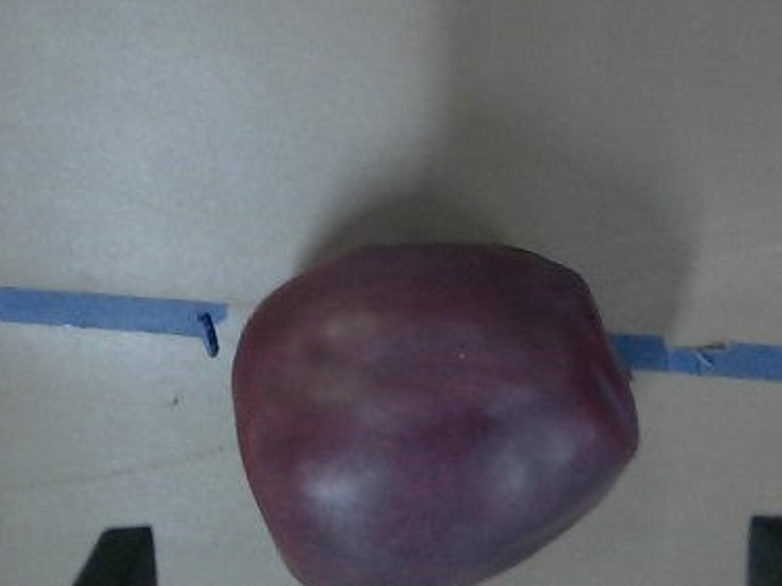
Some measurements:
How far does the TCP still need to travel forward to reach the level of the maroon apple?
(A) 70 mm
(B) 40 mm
B
